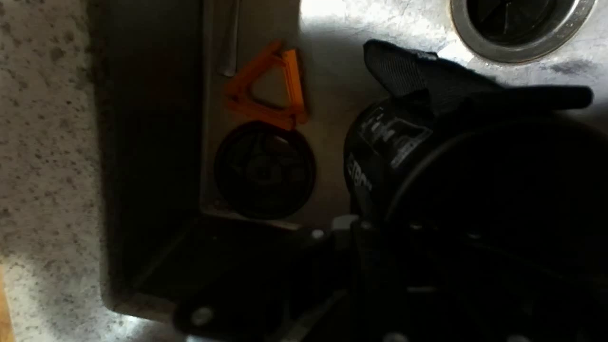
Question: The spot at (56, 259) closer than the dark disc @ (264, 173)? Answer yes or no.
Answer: yes

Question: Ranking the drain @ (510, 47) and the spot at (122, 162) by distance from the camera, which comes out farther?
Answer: drain @ (510, 47)

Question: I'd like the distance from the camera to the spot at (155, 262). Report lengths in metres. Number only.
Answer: 0.302

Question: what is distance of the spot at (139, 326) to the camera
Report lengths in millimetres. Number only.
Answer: 257

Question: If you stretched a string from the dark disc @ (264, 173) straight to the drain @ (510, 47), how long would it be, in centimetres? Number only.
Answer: 25.7

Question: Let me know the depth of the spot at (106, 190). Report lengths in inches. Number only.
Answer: 8.9

